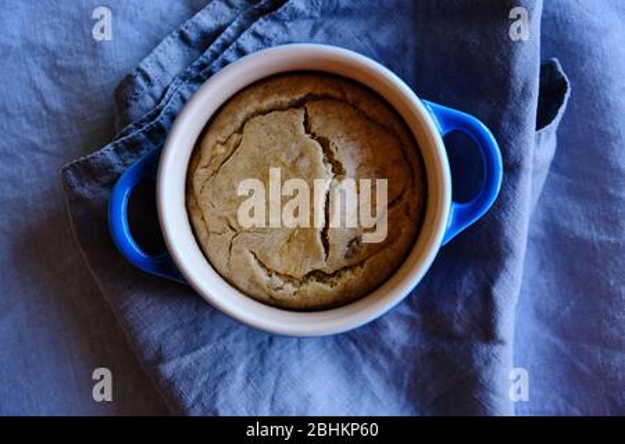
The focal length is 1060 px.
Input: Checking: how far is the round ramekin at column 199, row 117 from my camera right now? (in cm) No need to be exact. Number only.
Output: 38
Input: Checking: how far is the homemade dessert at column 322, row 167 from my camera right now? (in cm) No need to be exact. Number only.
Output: 38
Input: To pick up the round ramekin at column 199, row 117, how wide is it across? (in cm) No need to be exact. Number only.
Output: 10
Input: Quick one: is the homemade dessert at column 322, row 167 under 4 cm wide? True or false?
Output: false
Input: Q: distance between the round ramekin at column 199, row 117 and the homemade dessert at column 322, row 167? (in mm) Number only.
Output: 48
